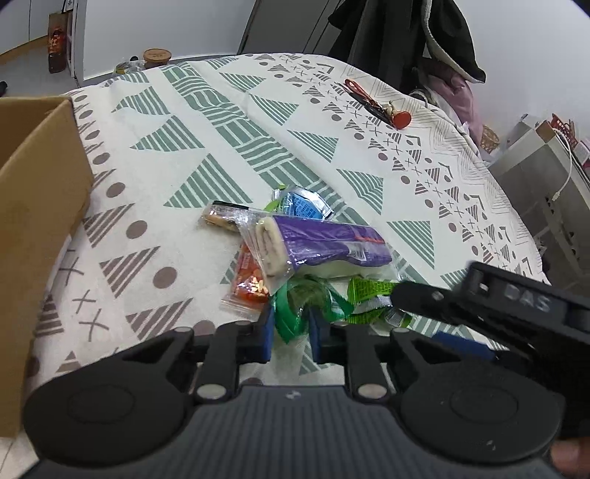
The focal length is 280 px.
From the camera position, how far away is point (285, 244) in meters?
0.170

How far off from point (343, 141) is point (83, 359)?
0.365 m

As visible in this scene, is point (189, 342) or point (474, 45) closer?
point (189, 342)

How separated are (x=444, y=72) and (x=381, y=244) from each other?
2.319 ft

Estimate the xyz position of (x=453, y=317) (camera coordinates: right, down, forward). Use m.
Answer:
(0.076, 0.034, 0.110)

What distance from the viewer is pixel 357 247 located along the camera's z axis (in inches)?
7.79

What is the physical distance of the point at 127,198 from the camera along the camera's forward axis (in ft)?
0.629

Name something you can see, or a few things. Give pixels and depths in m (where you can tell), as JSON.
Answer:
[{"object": "light green packet", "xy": [371, 295], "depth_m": 0.197}, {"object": "blue packet", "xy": [301, 203], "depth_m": 0.227}, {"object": "patterned tablecloth", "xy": [207, 122], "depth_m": 0.281}, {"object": "orange packet", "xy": [248, 282], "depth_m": 0.181}, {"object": "small clear-wrapped biscuit", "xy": [221, 217]}, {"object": "dark green wrapper", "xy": [306, 300]}]

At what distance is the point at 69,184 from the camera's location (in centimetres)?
13.0

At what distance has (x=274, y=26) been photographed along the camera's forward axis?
1099mm

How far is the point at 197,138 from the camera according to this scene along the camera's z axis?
262 mm

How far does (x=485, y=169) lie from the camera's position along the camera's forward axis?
48.4 cm

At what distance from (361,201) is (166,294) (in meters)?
0.213

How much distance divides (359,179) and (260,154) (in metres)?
0.117

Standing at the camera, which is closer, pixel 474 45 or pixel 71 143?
pixel 71 143

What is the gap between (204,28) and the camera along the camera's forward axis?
3.366 feet

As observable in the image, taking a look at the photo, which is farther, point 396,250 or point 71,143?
point 396,250

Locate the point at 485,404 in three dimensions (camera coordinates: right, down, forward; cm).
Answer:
(4.6, 3.8, 4.5)
